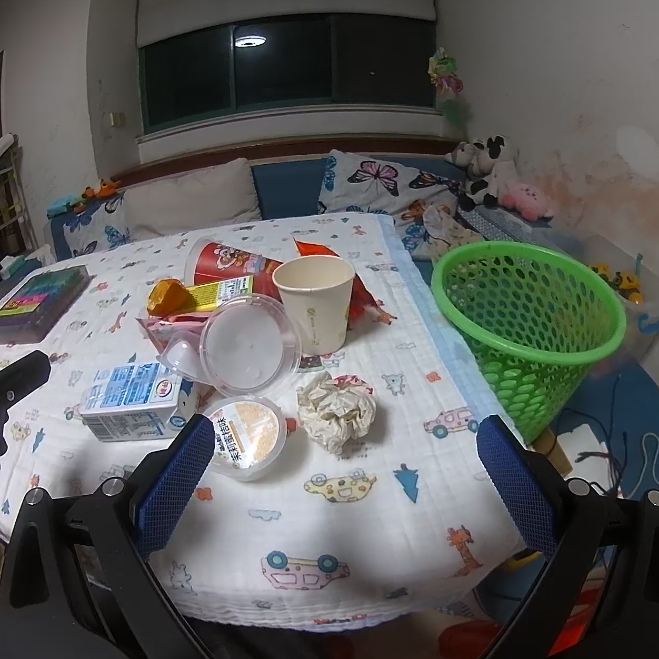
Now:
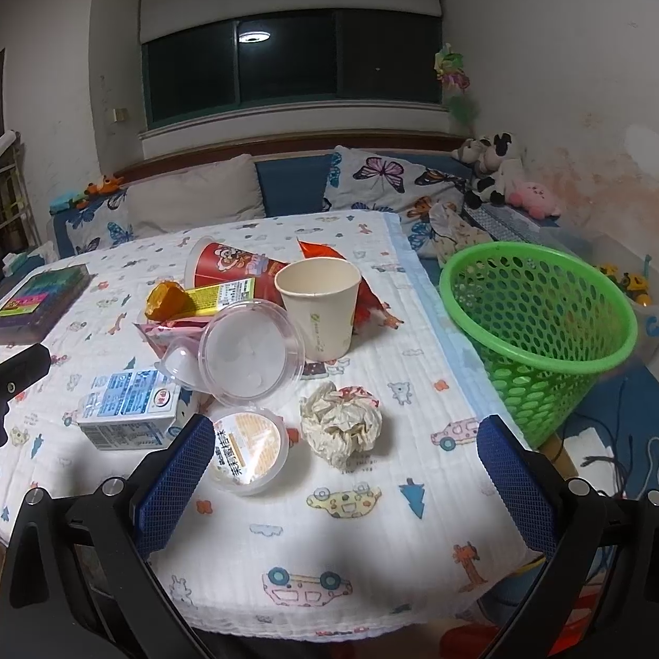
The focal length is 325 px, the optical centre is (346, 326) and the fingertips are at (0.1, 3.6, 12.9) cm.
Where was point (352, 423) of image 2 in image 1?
[347, 409]
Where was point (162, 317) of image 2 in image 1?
[163, 312]
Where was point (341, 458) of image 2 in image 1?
[337, 442]
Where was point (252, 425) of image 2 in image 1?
[251, 412]
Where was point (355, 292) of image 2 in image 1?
[349, 288]
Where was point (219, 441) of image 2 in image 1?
[220, 429]
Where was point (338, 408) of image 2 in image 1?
[334, 395]
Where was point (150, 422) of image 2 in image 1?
[152, 412]
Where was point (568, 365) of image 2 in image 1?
[558, 356]
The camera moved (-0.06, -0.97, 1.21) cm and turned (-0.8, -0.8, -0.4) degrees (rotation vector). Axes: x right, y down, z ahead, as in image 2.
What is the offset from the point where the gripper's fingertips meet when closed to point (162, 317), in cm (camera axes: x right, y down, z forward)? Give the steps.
Same point in image 1: (163, 312)
Lens distortion: noticeable, but triangulation still works here
Corrected for the turn = (163, 312) rotated by (0.8, 0.8, 0.4) degrees = (169, 306)
Shift in y = 306 - 317 = -11 px
Pixels from centre = 306 - 326 = -20 px
Depth = (focal length * move down - pixels from centre * move ahead) / shift = (325 * (-0.97) - (-20) * 1.21) / (-11) = (-315.25 - (-24.2)) / (-11) = -291.05 / (-11) = 26.5 cm
Right of the camera ~ -17.0 cm
Down from the camera ~ -0.8 cm
Offset = (right, down, depth) - fingertips = (-17.0, -0.8, 26.5) - (0.1, 3.6, 12.9) = (-17.1, -4.4, 13.6) cm
Between the fingers? no
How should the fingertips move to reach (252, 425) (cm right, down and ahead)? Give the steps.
Same point in image 1: (251, 412)
Lens distortion: small
Corrected for the turn = (251, 412) rotated by (0.8, 0.8, 0.4) degrees = (256, 406)
Shift in y = 406 - 425 = -19 px
Pixels from centre = 406 - 326 = 80 px
Depth = (focal length * move down - pixels from centre * move ahead) / shift = (325 * (-0.97) - 80 * 1.21) / (-19) = (-315.25 - 96.8) / (-19) = -412.05 / (-19) = 21.7 cm
Right of the camera ~ -6.7 cm
Down from the camera ~ 7.0 cm
Offset = (right, down, depth) - fingertips = (-6.7, 7.0, 21.7) - (0.1, 3.6, 12.9) = (-6.8, 3.4, 8.8) cm
Between the fingers? no
